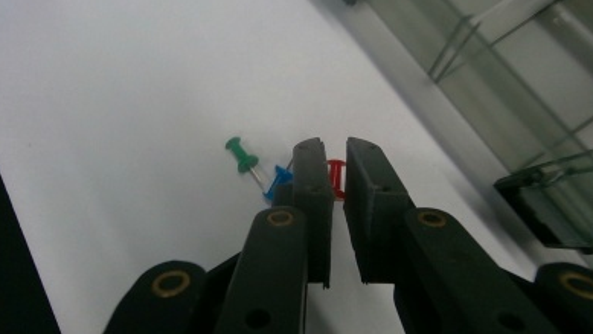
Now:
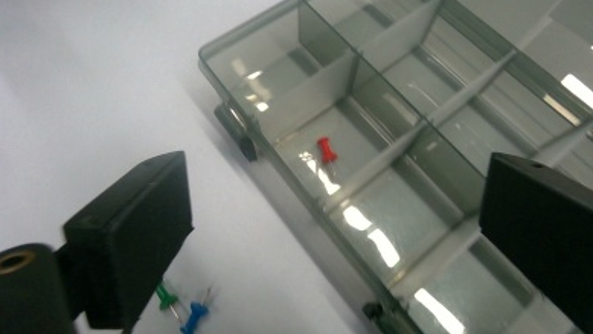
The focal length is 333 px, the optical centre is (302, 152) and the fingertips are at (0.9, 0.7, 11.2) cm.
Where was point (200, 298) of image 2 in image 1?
[285, 162]
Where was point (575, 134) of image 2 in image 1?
out of view
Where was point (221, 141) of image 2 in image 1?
out of view
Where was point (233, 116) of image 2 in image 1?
out of view
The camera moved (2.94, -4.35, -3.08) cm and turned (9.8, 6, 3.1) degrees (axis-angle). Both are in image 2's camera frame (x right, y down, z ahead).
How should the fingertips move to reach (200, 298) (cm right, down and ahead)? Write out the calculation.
In image 1: (285, 162)
Lens distortion: small
Without the rotation = (285, 162) rotated by (-9.8, -6, -3.1) degrees = (251, 222)
Parallax in y = 222 - 298 = -76 px
Pixels from centre = 222 - 152 = 70 px
Depth = (focal length * move down - pixels from centre * move ahead) / parallax = (333 * (-4.35) - 70 * (-3.08)) / (-76) = (-1448.55 - (-215.6)) / (-76) = -1232.95 / (-76) = 16.2 cm
Right of the camera = (x - centre x) * depth / focal length = (200 - 302) * 16.2 / 333 = -5.0 cm
Down from the camera = (y - centre y) * depth / focal length = (298 - 152) * 16.2 / 333 = 7.1 cm
Offset = (right, down, depth) - fingertips = (-5.0, 7.1, 16.2) - (0.9, 0.7, 11.2) = (-5.9, 6.4, 5.0) cm
If I closed now, would that point be between the fingertips? no
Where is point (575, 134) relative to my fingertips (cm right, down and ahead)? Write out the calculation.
In image 1: out of view, so can't triangulate
Depth ≈ 14.8 cm
Right of the camera ≈ 12.3 cm
Down from the camera ≈ -0.8 cm
Offset = (right, down, depth) - fingertips = (12.3, -0.8, 14.8) - (0.9, 0.7, 11.2) = (11.4, -1.5, 3.6) cm
If I closed now, would that point be between the fingertips? no
